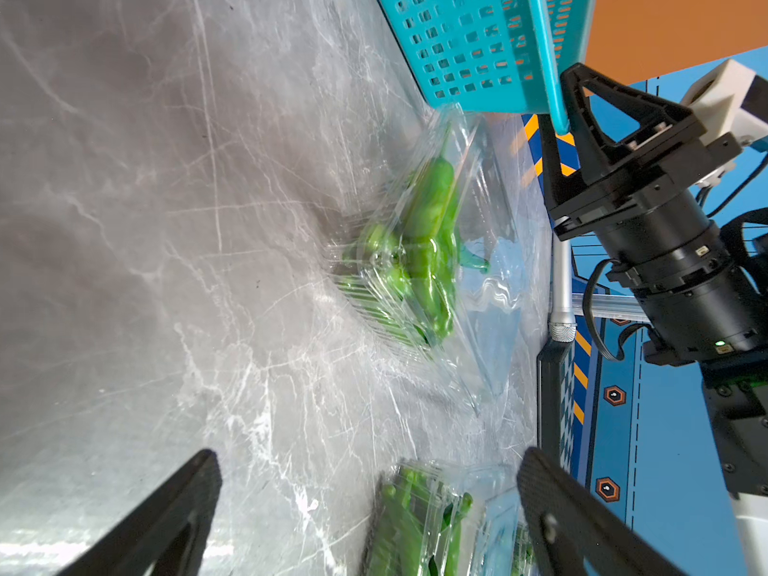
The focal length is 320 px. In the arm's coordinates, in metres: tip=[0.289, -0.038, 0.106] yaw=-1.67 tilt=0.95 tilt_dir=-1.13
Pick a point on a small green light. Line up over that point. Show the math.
Small green light: pixel (755, 382)
Going straight down, the gripper lands at: (223, 390)
Offset right in the picture: about 0.238 m
Offset up in the picture: about -0.014 m (as if seen from straight overhead; perspective puts the point's pixel above the landing spot)
Picture right, in the arm's axes = (cos(yaw), sin(yaw)) = (cos(-1.67), sin(-1.67)) = (-0.099, -0.995)
Picture up, in the arm's axes = (-sin(yaw), cos(yaw)) = (0.995, -0.099)
Move = offset right * picture right + offset up * picture up = 0.238 * (-0.099, -0.995) + (-0.014) * (0.995, -0.099) = (-0.037, -0.235) m
New position = tip + move = (0.289, -0.038) + (-0.037, -0.235) = (0.252, -0.273) m
Distance to move = sqrt((-0.037)^2 + (-0.235)^2) = 0.238 m
Lined up before the move (within 0.02 m)? 0.238 >= 0.02, so no
